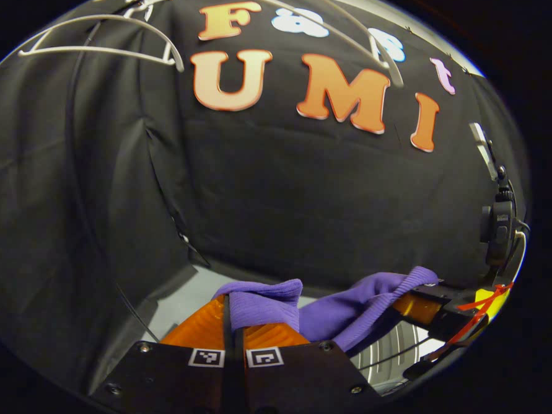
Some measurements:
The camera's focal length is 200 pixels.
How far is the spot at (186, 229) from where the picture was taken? about 991 millimeters
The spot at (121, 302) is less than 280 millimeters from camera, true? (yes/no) no
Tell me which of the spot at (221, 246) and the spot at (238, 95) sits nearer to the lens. the spot at (238, 95)
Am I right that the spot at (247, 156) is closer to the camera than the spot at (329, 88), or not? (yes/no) no
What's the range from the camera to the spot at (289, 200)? about 831 millimeters
